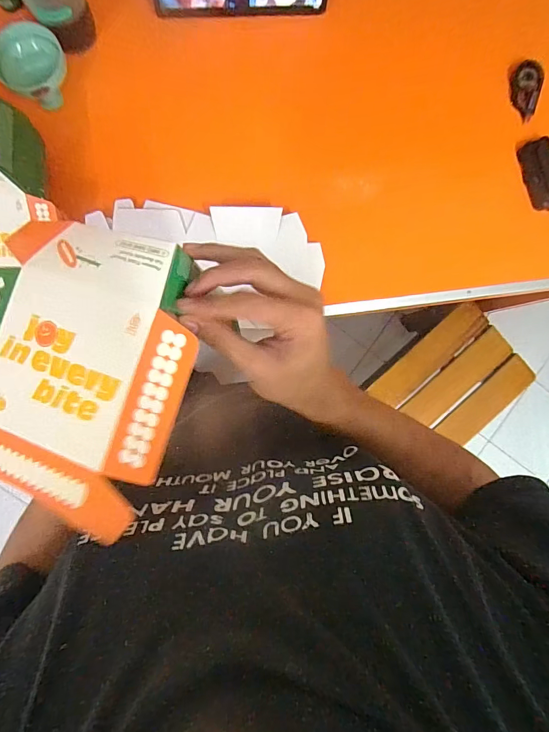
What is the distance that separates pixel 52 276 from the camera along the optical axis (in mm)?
272

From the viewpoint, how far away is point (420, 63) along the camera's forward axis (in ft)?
2.700

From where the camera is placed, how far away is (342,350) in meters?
1.610

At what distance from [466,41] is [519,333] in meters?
1.234

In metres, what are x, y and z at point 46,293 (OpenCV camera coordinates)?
(-0.151, -0.048, 0.270)

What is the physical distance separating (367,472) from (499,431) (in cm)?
154.8

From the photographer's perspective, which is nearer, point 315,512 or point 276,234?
point 315,512

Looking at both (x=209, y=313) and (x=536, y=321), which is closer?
(x=209, y=313)

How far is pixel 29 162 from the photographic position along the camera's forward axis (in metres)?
0.540

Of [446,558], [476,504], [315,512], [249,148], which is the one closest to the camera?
[446,558]

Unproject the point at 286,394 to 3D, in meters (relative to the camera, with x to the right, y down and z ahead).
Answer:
(0.009, 0.021, 0.284)

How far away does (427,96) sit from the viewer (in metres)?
0.853

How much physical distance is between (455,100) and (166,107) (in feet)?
1.890

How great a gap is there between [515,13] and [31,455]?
99.1 centimetres

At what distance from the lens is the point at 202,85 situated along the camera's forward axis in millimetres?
734

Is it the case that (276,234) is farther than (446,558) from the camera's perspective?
Yes

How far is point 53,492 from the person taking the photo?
247mm

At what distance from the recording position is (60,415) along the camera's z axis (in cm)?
25.4

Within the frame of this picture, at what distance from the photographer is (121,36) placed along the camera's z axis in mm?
627

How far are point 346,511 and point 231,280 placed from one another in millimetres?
164

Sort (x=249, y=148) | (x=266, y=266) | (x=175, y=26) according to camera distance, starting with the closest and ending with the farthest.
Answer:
(x=266, y=266) < (x=175, y=26) < (x=249, y=148)

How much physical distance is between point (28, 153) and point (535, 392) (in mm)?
1735

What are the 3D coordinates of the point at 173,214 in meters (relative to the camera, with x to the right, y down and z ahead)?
(-0.151, -0.226, 0.612)
